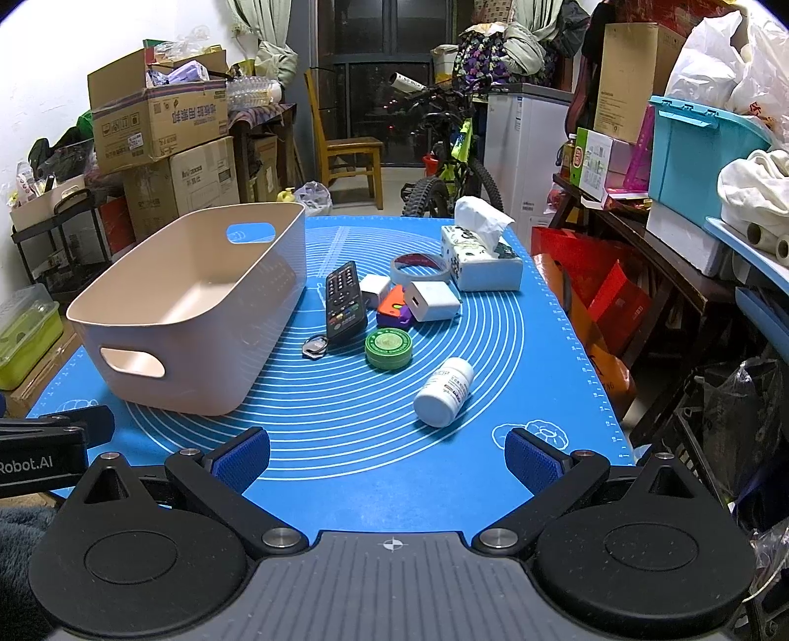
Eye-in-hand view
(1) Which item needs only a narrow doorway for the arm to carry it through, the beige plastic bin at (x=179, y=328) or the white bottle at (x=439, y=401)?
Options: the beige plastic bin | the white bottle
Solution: the white bottle
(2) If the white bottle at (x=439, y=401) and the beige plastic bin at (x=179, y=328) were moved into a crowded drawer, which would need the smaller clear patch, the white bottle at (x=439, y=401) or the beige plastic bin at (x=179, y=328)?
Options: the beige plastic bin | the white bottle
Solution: the white bottle
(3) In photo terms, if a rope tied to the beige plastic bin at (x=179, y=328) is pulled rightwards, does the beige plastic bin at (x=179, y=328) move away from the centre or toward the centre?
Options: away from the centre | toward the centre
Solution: toward the centre
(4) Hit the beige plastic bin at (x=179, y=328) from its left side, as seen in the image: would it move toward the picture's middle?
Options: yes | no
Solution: yes
